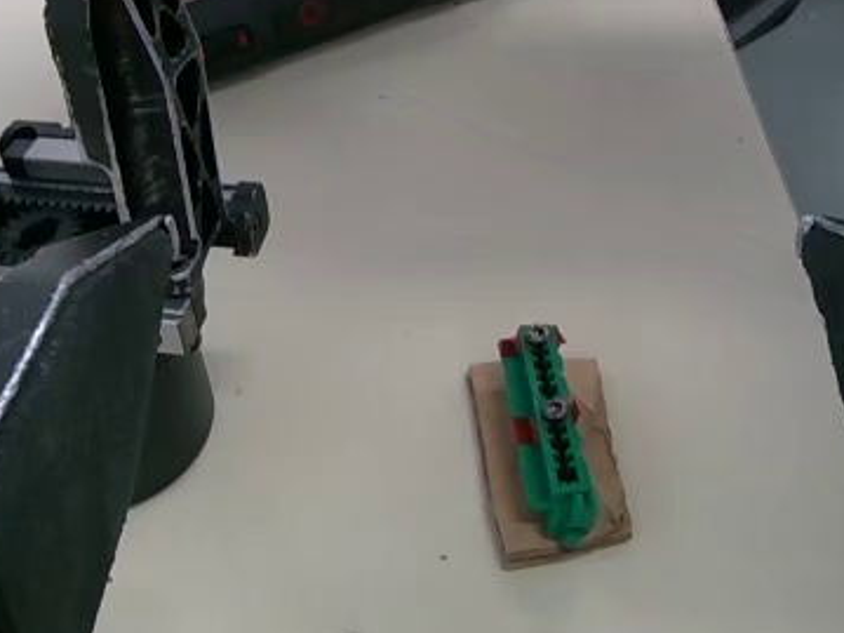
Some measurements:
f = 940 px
### So how long's the green bit holder, in millimeters? Roughly is fine. Digits only.
47

### From the camera's point of view, which is nearer: the screwdriver or the green bit holder?
green bit holder

### Between the screwdriver @ (278, 3) and the green bit holder @ (548, 441), what's the distance, in millimeters? Roughly is fine. Digits only.
187

